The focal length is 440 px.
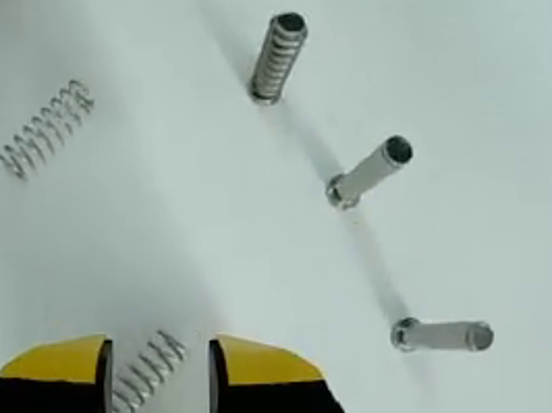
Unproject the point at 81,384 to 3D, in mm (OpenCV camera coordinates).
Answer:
(-37, 38, 79)

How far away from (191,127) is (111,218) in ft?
0.179

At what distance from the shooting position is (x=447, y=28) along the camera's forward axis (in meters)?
0.248

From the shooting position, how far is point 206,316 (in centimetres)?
17.4

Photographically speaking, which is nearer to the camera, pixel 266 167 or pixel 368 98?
pixel 266 167

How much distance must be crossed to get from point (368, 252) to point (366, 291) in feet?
0.058

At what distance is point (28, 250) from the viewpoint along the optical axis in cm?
16.2

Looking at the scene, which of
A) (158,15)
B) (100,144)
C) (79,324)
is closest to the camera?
(79,324)

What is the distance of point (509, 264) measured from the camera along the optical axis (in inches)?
8.44

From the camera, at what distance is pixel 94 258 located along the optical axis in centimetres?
16.8

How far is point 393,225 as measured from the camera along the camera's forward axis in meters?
0.203

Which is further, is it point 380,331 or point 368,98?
point 368,98

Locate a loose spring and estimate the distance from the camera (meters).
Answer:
(146, 378), 0.162 meters

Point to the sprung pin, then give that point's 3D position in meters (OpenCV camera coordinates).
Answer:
(279,57), at (0.003, -0.059, 0.170)

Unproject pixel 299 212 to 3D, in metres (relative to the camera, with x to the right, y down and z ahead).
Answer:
(0.011, 0.003, 0.194)

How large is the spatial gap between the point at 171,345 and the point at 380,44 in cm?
18.6

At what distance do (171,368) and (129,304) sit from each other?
1.24 inches

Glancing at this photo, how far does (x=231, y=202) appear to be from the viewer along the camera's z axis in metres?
0.188

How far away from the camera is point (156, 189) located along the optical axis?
0.182m
